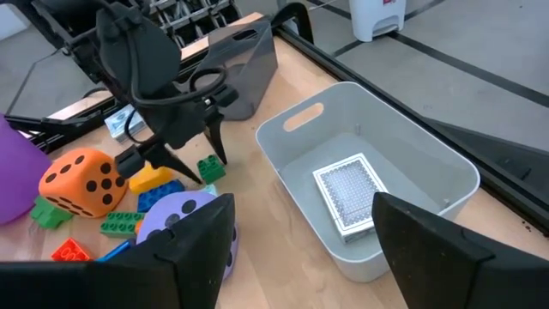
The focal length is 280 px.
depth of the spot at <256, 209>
13.9 in
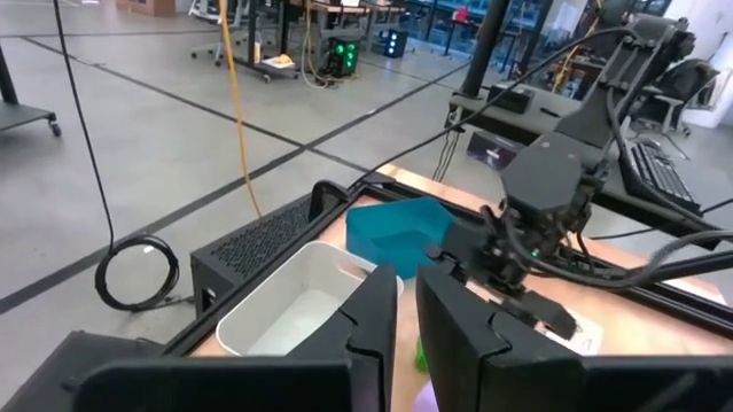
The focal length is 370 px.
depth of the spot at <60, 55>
143.7 in
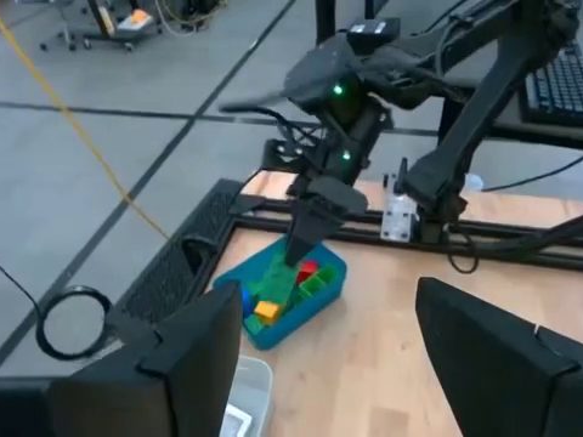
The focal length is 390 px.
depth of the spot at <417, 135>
95.8 in
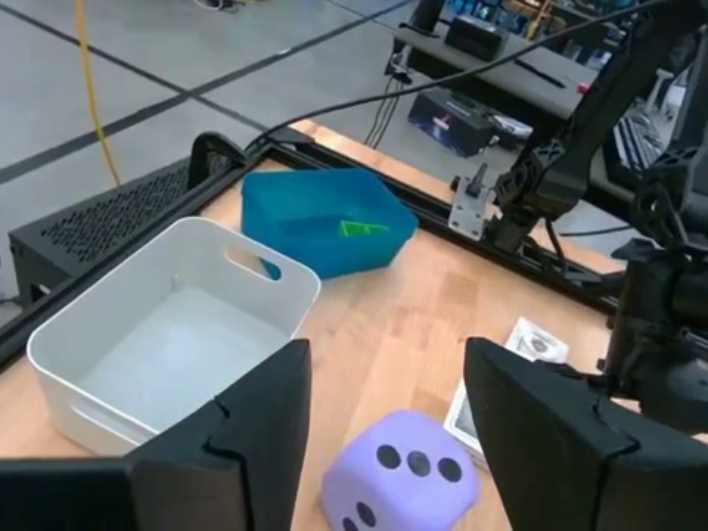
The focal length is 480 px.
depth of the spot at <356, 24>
198.8 in
